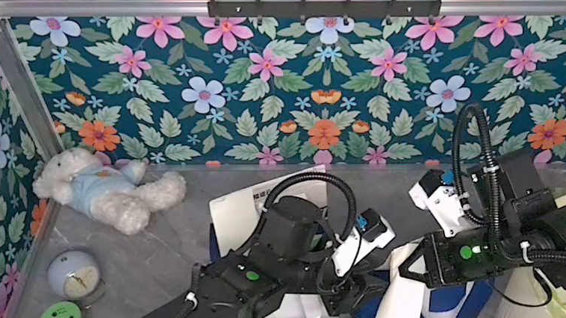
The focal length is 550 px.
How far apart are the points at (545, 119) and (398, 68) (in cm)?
35.3
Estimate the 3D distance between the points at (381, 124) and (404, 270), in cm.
52.3
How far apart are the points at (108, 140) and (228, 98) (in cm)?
29.7
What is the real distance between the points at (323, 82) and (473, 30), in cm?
29.5
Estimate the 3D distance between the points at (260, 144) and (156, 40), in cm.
31.6
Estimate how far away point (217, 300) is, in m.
0.583
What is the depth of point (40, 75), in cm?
107.7
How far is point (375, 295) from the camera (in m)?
0.765
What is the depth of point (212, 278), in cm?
61.3
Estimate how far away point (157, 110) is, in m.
1.154
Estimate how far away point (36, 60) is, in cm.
104.6
